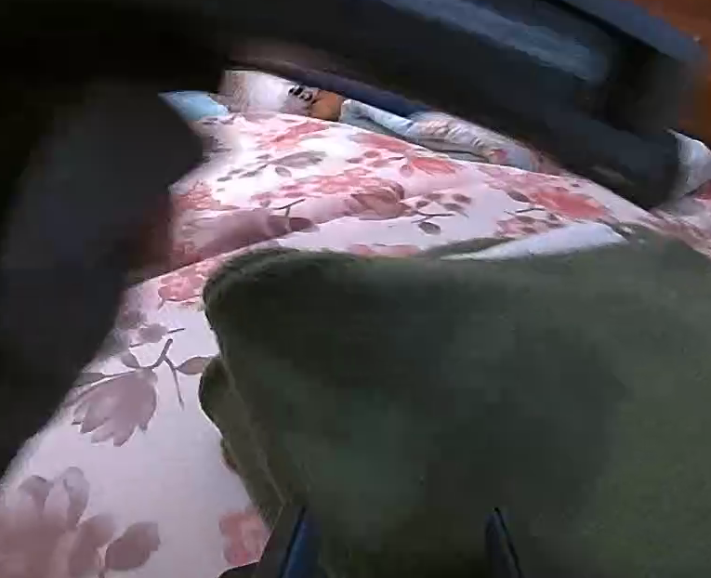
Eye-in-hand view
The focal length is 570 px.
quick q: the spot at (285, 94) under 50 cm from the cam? No
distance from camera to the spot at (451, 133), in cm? About 95.6 cm.
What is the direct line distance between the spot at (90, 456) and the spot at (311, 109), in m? Straight line: 1.120 m.
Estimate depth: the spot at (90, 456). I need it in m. That's 0.218 m.
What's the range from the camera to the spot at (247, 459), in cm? Its depth is about 19.7 cm.
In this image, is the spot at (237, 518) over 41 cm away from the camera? No
